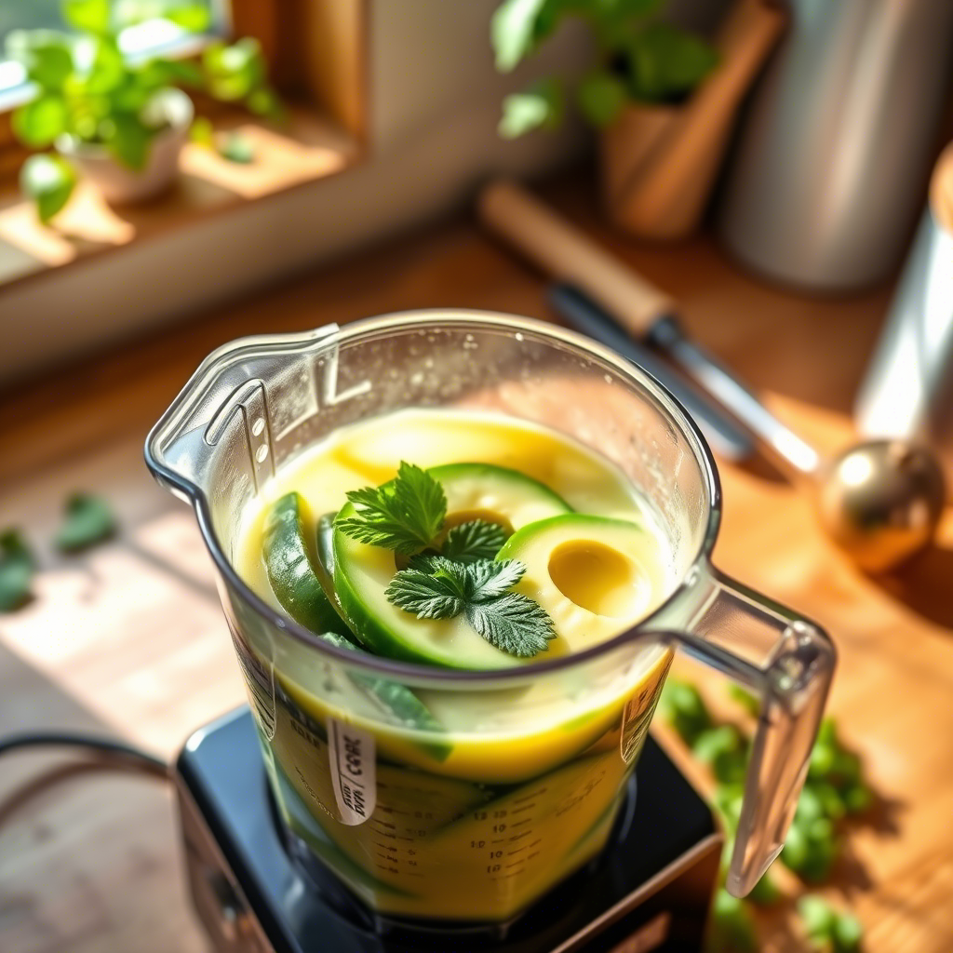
**What distance is the knife at column 658, row 369 from the camera at? Roughly is fine.**
about 86 cm

**Can you measure the knife at column 658, row 369 to the blender pitcher at column 493, row 725? Roughly is fine.**
about 42 cm

**is the avocado slice at column 588, row 576 more distant from the lens than the surface at column 908, row 385**
no

**Give me the depth of the blender pitcher at column 493, row 725. Roughly is fine.**
about 47 cm

**Determine the distance from the avocado slice at column 588, row 576 to the green cucumber slice at column 382, row 568. Roughly is fine.**
about 6 cm

**Please tell me the depth of the surface at column 203, row 422 as seen from the camera. Roughly is fine.**
about 51 cm

**How far back is the surface at column 794, row 171 relative to the surface at column 567, row 495, as seen by the camera? Roughly is fine.**
about 34 cm

